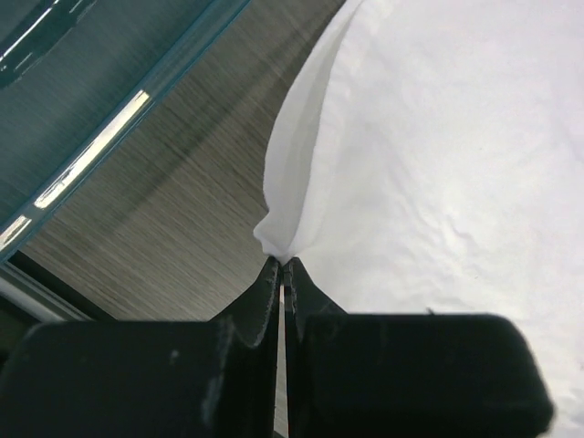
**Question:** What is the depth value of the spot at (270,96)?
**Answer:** 239 millimeters

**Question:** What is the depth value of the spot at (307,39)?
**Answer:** 235 millimeters

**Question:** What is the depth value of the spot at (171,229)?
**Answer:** 245 millimeters

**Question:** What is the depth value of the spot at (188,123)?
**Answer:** 233 millimeters

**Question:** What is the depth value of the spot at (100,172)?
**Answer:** 230 millimeters

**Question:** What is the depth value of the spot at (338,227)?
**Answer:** 264 millimeters

